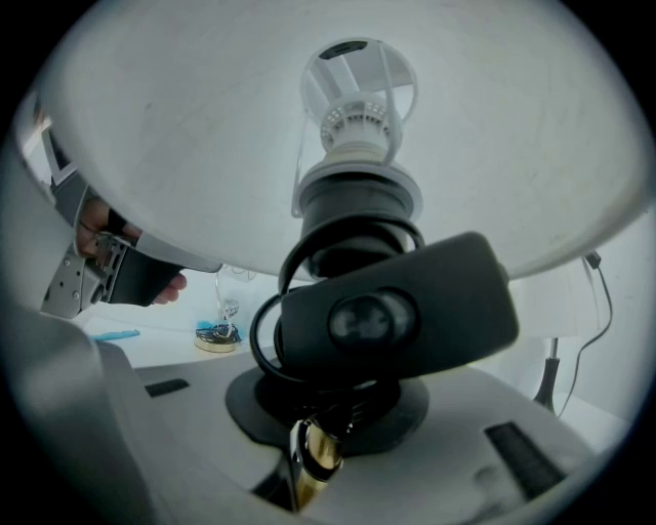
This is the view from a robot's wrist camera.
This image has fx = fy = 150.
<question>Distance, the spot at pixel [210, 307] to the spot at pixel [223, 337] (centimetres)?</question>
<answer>17.9</answer>
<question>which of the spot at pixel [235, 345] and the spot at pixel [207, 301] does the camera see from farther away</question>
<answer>spot at pixel [207, 301]</answer>
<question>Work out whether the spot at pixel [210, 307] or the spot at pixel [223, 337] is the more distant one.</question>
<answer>spot at pixel [210, 307]</answer>
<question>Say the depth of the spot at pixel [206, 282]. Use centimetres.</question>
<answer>53.1</answer>
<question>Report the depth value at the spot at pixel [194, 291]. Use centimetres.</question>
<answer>49.2</answer>
